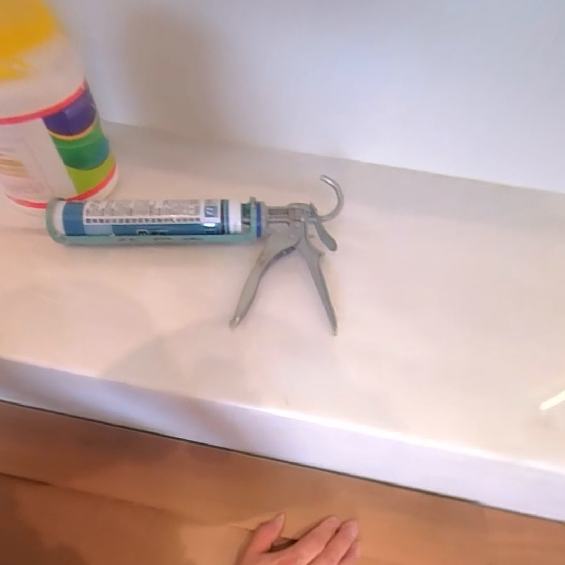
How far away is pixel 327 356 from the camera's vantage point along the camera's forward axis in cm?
41.1

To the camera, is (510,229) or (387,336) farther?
(510,229)

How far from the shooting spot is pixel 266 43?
362 millimetres

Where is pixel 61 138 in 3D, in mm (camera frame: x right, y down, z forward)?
(-241, -157, 427)

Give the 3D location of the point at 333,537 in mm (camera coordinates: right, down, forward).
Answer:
(61, 303, 463)

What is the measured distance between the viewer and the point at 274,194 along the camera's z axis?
1.831 feet

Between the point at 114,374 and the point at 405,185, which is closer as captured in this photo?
the point at 114,374

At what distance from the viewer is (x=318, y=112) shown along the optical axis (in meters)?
0.516

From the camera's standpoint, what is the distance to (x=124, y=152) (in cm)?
57.0

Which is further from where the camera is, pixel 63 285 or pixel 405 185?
pixel 405 185

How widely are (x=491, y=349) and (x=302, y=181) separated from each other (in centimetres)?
32.2

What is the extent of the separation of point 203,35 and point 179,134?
27.6 cm

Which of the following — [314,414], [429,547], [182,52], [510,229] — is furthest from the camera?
[510,229]

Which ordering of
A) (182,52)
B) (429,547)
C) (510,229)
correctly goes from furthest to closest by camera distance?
(510,229) → (429,547) → (182,52)

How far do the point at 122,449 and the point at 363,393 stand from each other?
1.118 feet

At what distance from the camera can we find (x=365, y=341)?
0.431 metres

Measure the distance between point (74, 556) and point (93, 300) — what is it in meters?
0.313

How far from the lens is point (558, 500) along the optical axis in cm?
45.2

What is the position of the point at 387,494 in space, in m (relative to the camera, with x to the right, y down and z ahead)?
(0.138, 0.277, 0.509)

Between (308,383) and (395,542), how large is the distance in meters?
0.266

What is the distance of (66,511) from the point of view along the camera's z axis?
0.492 m

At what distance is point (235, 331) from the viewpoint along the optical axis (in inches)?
16.61

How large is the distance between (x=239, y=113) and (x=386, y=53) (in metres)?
0.254
